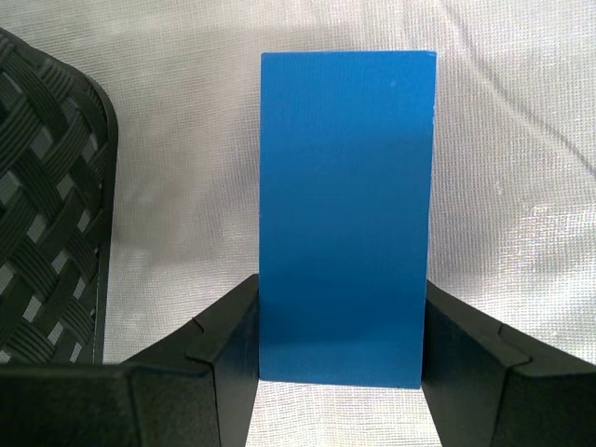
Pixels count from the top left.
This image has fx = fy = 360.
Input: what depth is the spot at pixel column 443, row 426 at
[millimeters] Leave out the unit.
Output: 79
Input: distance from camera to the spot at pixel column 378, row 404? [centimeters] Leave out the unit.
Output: 12.9
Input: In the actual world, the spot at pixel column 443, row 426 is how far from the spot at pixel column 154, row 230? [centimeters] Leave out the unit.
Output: 11.1
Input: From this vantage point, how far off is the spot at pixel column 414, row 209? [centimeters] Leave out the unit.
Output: 8.3
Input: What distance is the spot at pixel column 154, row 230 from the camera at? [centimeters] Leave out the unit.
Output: 13.3
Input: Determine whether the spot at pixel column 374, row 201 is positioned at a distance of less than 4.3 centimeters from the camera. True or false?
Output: False
